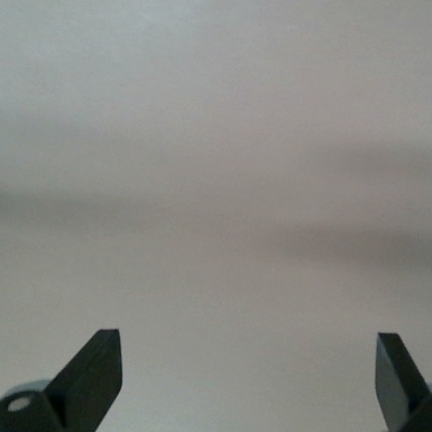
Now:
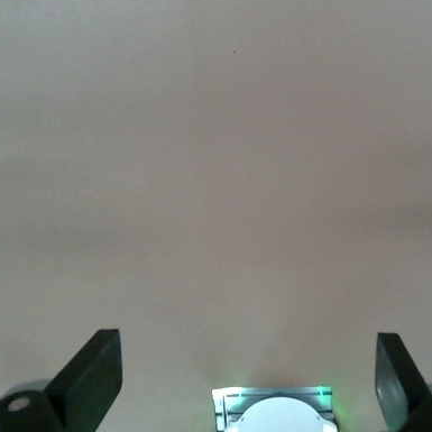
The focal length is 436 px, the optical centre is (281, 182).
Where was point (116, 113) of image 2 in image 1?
[307, 245]
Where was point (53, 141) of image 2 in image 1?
[219, 264]
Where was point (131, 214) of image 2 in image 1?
[293, 361]
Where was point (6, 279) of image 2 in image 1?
[117, 408]
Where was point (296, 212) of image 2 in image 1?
out of view
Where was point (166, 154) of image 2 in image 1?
[357, 300]
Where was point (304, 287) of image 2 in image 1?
out of view
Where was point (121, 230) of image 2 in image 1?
[275, 376]
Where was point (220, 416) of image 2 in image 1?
out of view
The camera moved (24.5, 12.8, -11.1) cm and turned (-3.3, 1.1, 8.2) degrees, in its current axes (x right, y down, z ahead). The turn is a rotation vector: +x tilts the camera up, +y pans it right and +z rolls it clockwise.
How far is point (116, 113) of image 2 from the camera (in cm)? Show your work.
In image 1: (307, 245)
Lens distortion: small
With the camera's turn undone = (307, 245) rotated by (3.3, -1.1, -8.2) degrees = (305, 216)
Shift in x = 305 - 116 = 189 px
Pixels from centre = 305 - 281 = 24 px
Depth = (focal length × move right - pixels from centre × move ahead) / shift = (436 × 24.5 - 24 × (-11.1)) / 189 = (10682 - (-266.4)) / 189 = 10948.4 / 189 = 57.9 cm
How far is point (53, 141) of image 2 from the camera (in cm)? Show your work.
In image 1: (219, 264)
Lens distortion: small
With the camera's turn undone = (219, 264) rotated by (3.3, -1.1, -8.2) degrees = (222, 247)
Shift in x = 222 - 53 = 169 px
Pixels from centre = 222 - 281 = -59 px
Depth = (focal length × move right - pixels from centre × move ahead) / shift = (436 × 24.5 - (-59) × (-11.1)) / 169 = (10682 - 654.9) / 169 = 10027.1 / 169 = 59.3 cm
